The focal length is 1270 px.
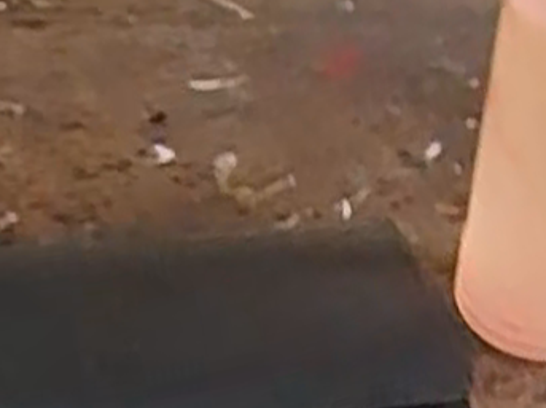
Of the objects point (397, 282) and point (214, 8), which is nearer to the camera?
point (397, 282)

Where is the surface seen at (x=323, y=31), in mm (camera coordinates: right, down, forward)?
(35, -116, 858)

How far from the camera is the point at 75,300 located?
599 mm

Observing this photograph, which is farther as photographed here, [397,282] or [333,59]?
[333,59]

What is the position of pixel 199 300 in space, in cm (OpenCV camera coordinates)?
(-3.4, 4.5, 59.3)

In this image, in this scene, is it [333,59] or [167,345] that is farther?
[333,59]

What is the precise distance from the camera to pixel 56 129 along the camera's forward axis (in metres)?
0.74

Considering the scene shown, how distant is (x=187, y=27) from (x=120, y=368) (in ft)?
1.12

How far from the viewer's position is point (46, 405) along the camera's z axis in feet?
1.76

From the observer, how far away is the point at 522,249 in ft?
1.85

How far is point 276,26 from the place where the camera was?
2.837 feet

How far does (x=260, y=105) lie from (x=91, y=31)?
0.13 metres

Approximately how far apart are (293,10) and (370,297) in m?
0.34

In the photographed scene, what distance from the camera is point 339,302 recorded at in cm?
59.6

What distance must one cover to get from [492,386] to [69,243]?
8.82 inches

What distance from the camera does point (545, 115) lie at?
0.52 meters

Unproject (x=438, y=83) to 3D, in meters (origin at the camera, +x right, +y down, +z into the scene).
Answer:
(0.106, -0.077, 0.806)

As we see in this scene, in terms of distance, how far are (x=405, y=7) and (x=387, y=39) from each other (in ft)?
0.14

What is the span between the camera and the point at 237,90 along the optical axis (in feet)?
2.59

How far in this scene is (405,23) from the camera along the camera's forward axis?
0.86 m

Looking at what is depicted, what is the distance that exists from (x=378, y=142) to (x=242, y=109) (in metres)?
0.09
